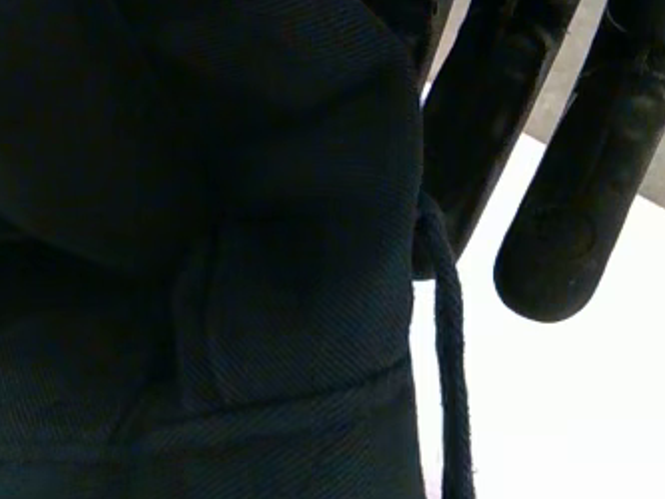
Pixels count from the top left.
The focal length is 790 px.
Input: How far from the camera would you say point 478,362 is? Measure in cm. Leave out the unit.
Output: 42.2
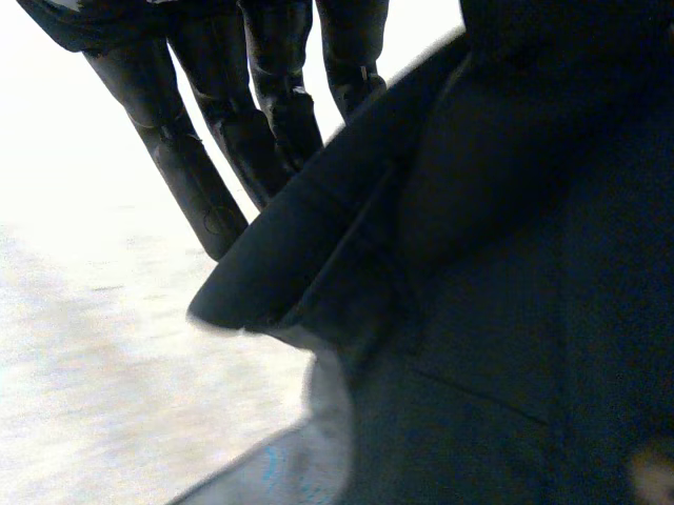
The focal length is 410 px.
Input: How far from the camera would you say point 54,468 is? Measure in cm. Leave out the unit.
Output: 44.4
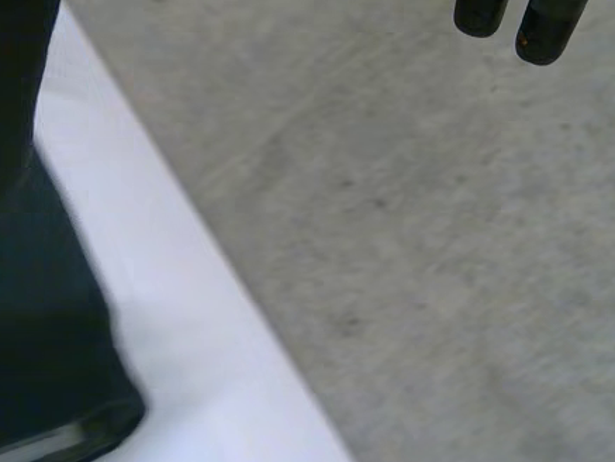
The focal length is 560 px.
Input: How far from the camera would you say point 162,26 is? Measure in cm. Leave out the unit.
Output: 61.6
